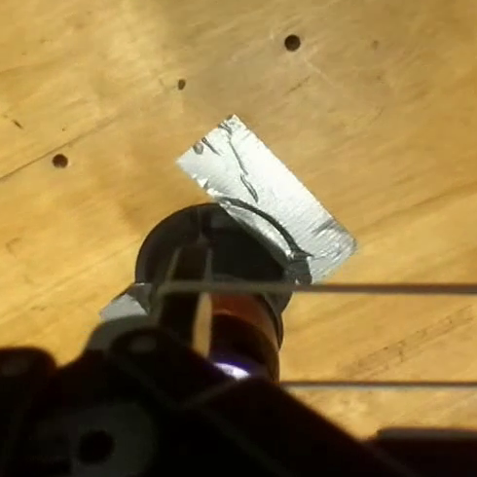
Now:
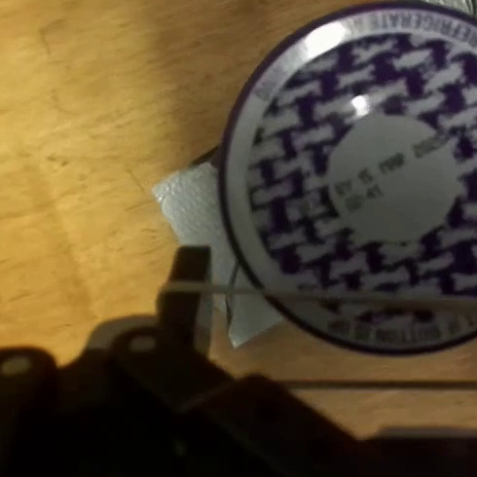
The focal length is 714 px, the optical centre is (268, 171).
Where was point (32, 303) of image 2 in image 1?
hidden
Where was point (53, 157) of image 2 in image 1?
[34, 307]
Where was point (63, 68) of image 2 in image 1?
[27, 262]
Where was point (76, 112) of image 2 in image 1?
[41, 283]
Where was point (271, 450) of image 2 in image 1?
on the gripper
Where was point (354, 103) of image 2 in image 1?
hidden
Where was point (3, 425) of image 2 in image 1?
on the gripper
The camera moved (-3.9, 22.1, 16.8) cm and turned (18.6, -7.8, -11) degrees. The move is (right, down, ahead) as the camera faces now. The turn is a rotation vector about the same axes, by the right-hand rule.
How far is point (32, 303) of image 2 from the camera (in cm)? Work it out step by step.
Same point in image 1: hidden, so can't triangulate
Depth ~ 28.1 cm
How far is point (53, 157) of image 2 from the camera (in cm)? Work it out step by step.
Same point in image 1: (34, 307)
Lens distortion: small
Corrected for the turn = (34, 307) rotated by (-18.6, 7.8, 11) degrees = (72, 516)
Disparity in y = 516 - 157 = 359 px
Pixels from centre = 516 - 171 = 345 px
Depth = (focal length * move down - pixels from centre * move ahead) / disparity = (714 * 22.1 - 345 * 16.8) / 359 = (15779.4 - 5796) / 359 = 9983.4 / 359 = 27.8 cm
